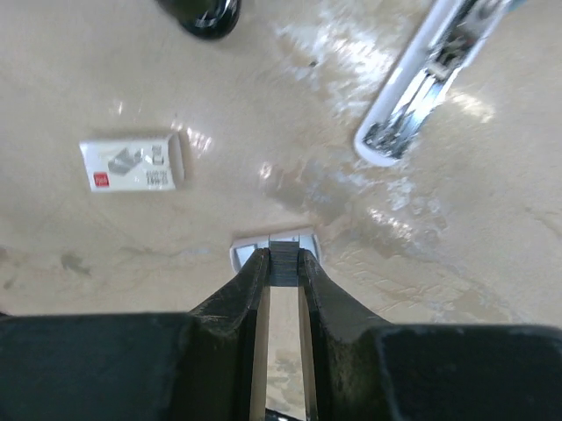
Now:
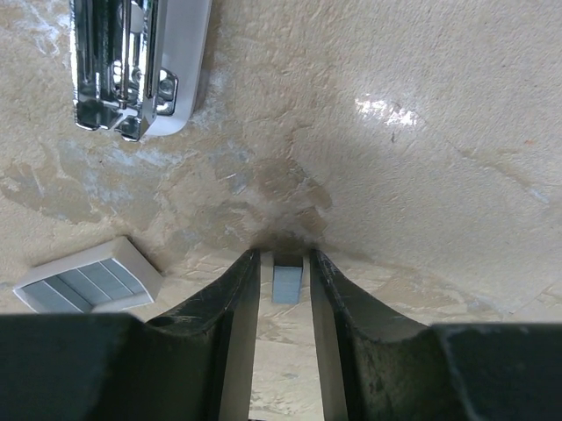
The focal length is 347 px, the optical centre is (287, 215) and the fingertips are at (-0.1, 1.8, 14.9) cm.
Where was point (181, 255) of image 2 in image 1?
[340, 248]
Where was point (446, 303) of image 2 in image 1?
[500, 318]
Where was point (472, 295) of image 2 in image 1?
[518, 314]
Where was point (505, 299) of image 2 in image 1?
[539, 321]
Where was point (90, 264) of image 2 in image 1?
[280, 241]
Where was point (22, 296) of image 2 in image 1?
[232, 255]
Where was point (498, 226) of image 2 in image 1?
[541, 262]
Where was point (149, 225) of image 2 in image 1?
[331, 223]
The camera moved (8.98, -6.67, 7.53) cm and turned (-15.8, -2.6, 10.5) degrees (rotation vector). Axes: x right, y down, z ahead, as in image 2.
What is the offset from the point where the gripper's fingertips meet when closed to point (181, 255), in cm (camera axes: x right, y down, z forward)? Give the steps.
Same point in image 1: (340, 248)
Lens distortion: small
Corrected for the turn = (340, 248) rotated by (15.8, 2.6, -10.5) degrees = (354, 140)
Parallax in x = 354 - 181 = 173 px
Pixels from centre = 354 - 287 = 67 px
Depth = (focal length * move right - pixels from centre * move ahead) / parallax = (347 * 8.98 - 67 * 7.53) / 173 = (3116.06 - 504.51) / 173 = 2611.55 / 173 = 15.1 cm
Right of the camera = (x - centre x) * depth / focal length = (181 - 287) * 15.1 / 347 = -4.6 cm
Down from the camera = (y - centre y) * depth / focal length = (255 - 215) * 15.1 / 347 = 1.7 cm
Offset = (right, down, depth) - fingertips = (-4.6, 1.7, 15.1) - (-0.1, 1.8, 14.9) = (-4.5, -0.1, 0.2) cm
If I closed now, would that point be between the fingertips? maybe
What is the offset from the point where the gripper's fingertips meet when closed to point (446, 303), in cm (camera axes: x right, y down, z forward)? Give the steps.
Same point in image 1: (500, 318)
Lens distortion: small
Corrected for the turn = (500, 318) rotated by (15.8, 2.6, -10.5) degrees = (523, 180)
Parallax in y = 180 - 303 = -123 px
Pixels from centre = 180 - 215 = -35 px
Depth = (focal length * move down - pixels from centre * move ahead) / parallax = (347 * (-6.67) - (-35) * 7.53) / (-123) = (-2314.49 - (-263.55)) / (-123) = -2050.94 / (-123) = 16.7 cm
Right of the camera = (x - centre x) * depth / focal length = (446 - 287) * 16.7 / 347 = 7.7 cm
Down from the camera = (y - centre y) * depth / focal length = (303 - 215) * 16.7 / 347 = 4.2 cm
Offset = (right, down, depth) - fingertips = (7.7, 4.2, 16.7) - (-0.1, 1.8, 14.9) = (7.8, 2.4, 1.8) cm
If I closed now, would that point be between the fingertips? no
